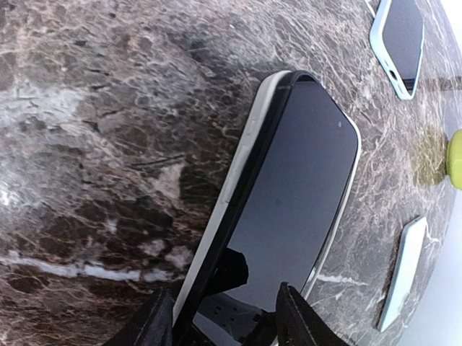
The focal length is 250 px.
Tell me the along-axis distance from the gripper's tips to the grey-white phone case at column 232, row 177. Measure in inches.

1.4

Is the black-screened phone at column 297, row 194 sitting left or right of the fingertips?

right

I need to point straight at the grey-white phone case at column 232, row 177. How much left/right, how much up/down, in inches? Use signs: + is right and up.

(0.1, 1.5)

wrist view, how much up or down to line the jaws with the black-screened phone at column 297, row 194, in inches? Use signs: + is up.

1.1

how much further forward from fingertips to the black-screened phone at column 297, row 194
Measure in inches.

1.5

